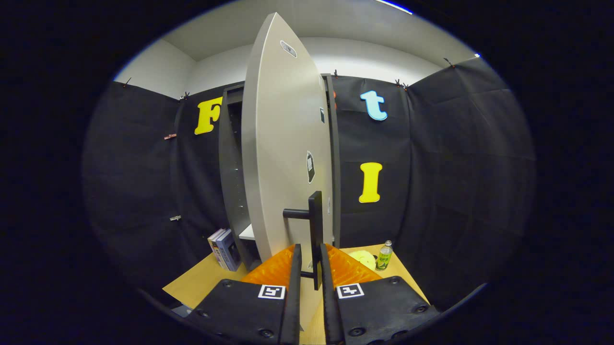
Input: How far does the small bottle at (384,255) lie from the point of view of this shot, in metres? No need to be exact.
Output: 0.59m
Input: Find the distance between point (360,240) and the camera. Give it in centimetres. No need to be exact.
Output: 111cm
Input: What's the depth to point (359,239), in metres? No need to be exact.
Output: 1.10m
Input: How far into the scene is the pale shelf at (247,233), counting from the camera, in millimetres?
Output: 539mm
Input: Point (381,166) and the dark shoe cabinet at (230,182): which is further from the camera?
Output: Point (381,166)
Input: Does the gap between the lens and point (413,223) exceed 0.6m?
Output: Yes
